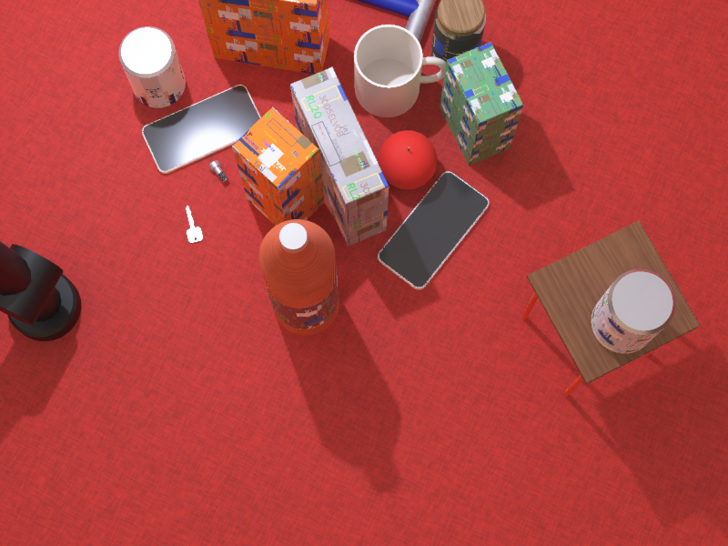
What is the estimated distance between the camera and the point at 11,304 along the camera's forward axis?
1.49 metres

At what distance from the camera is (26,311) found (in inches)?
59.26

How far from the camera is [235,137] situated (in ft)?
5.60

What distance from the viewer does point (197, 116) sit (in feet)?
5.63

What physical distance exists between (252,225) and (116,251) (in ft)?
0.61

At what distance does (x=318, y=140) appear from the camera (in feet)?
4.98

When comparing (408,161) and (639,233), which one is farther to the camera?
(408,161)

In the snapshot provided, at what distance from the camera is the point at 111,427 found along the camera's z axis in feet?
5.29

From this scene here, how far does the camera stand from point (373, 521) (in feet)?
5.18

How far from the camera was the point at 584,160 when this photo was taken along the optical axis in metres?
1.71

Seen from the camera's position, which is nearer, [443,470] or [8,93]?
[443,470]

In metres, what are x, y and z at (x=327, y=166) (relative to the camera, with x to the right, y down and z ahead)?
(-0.045, -0.130, 1.524)

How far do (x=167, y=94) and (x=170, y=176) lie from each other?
11.3 centimetres

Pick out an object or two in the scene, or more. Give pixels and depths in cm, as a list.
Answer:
- box (279, 169): 148.7 cm
- phone (200, 128): 171.0 cm

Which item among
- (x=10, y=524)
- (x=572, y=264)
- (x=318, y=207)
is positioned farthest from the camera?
(x=318, y=207)

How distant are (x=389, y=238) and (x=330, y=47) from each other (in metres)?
0.29

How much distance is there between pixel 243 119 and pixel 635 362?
62.5cm

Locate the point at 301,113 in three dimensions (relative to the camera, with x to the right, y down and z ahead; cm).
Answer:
(-7.8, -20.0, 154.9)
